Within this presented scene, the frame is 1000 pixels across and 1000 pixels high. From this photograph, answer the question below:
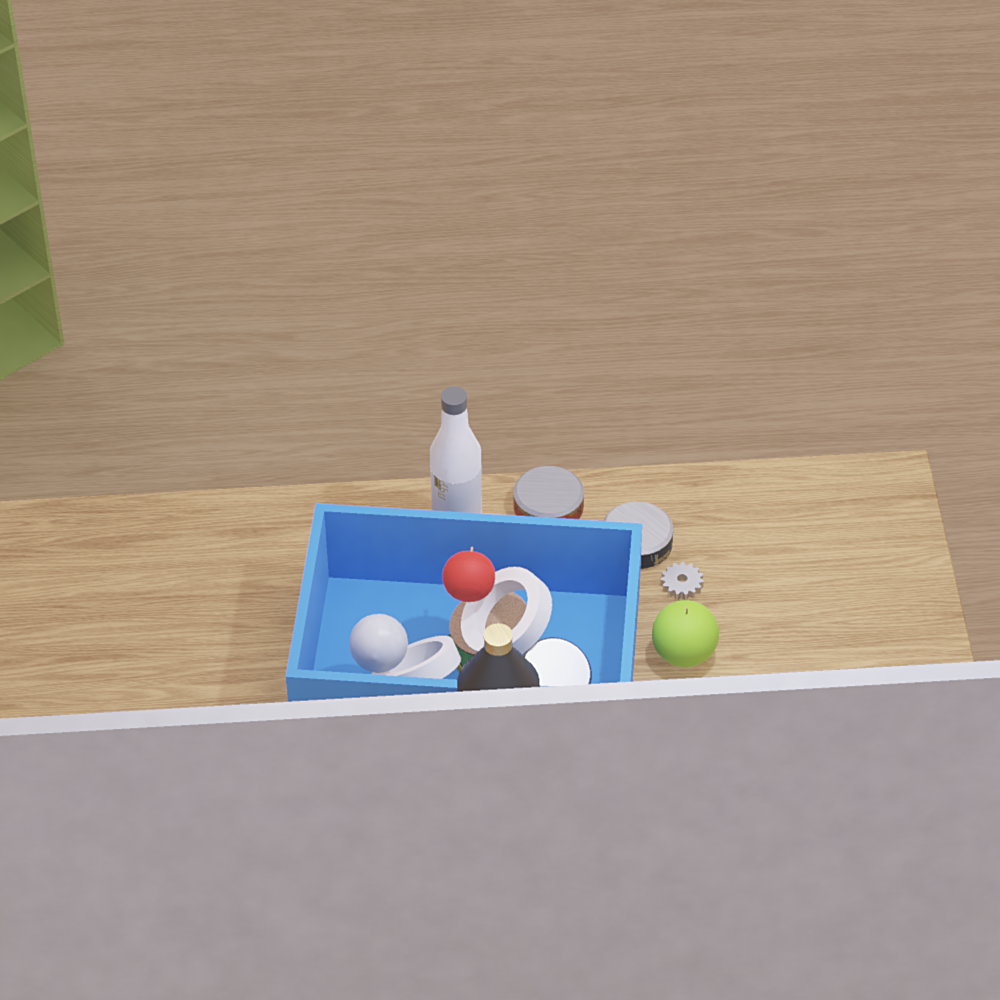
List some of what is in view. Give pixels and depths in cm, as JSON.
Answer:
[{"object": "can", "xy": [549, 494], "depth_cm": 370.7}]

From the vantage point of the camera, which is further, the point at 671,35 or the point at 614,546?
the point at 671,35

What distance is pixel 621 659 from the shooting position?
3575mm

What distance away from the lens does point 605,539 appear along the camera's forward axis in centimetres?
356.9

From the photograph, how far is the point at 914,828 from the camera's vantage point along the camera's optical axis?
3026mm

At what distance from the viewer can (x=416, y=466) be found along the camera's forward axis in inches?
198.49

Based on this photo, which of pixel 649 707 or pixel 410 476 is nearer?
pixel 649 707

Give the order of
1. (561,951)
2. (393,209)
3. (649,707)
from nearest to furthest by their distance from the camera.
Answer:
(649,707) < (561,951) < (393,209)

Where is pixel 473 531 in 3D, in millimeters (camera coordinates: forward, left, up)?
(3579, 31, -37)

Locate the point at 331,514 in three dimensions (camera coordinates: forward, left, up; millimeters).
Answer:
(3579, 195, -17)

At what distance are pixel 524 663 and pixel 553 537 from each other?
0.365m

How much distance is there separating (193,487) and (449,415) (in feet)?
5.016

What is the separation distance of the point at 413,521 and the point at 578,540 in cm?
19.2

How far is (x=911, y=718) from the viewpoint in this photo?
2896 mm

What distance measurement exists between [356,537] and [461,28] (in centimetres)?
238.7

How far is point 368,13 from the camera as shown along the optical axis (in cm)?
583.4

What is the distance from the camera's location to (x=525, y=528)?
3567 millimetres

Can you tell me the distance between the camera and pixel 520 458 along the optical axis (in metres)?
5.052
